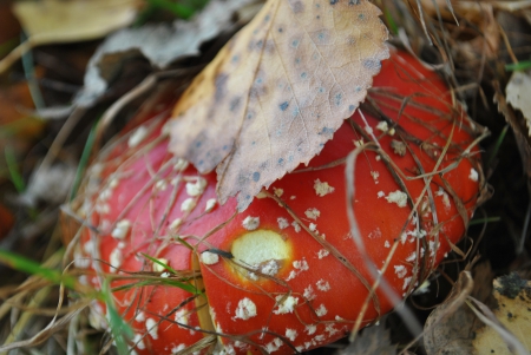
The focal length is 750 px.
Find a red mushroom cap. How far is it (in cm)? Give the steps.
Position in the image: (289, 227)
Edges: (91, 283), (477, 166)
Apparent span = sqrt((477 - 91)^2 + (283 - 166)^2) = 403 px
Physical span: about 9.8 cm
Distance from the camera = focal length * physical span / apparent span = 750 * 9.8 / 403 = 18.2 cm
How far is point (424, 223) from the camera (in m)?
0.181
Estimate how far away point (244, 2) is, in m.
0.239
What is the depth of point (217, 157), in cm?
18.7
